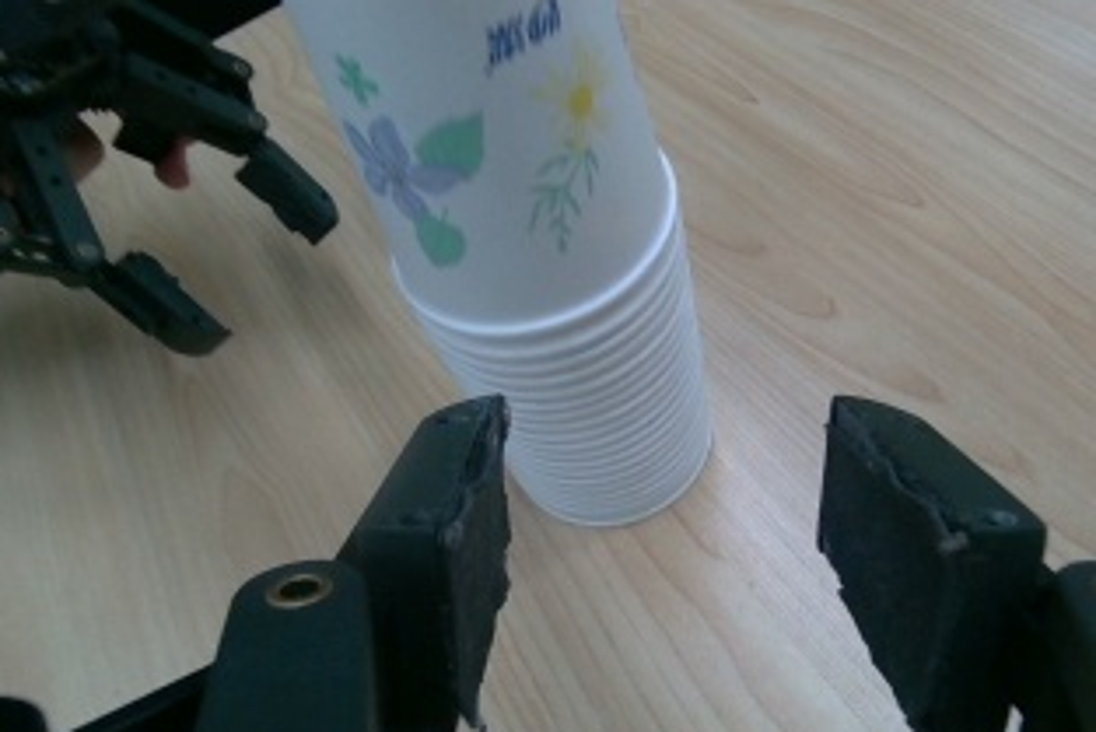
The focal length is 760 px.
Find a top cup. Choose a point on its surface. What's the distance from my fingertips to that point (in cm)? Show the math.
Where the fingertips would meet: pixel (664, 460), depth: about 11.2 cm
Top cup: pixel (477, 89), depth: about 12.7 cm
Ahead = object depth - fingertip depth = 12.7 - 11.2 = 1.5 cm
Right of the fingertips: about -3.0 cm
Down from the fingertips: about -6.1 cm
Total distance = sqrt(ahead^2 + right^2 + down^2) = sqrt(1.5^2 + (-3.0)^2 + (-6.1)^2) = 7.0 cm
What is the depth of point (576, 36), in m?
0.128
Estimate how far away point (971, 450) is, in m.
0.247
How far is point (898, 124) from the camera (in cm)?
33.0
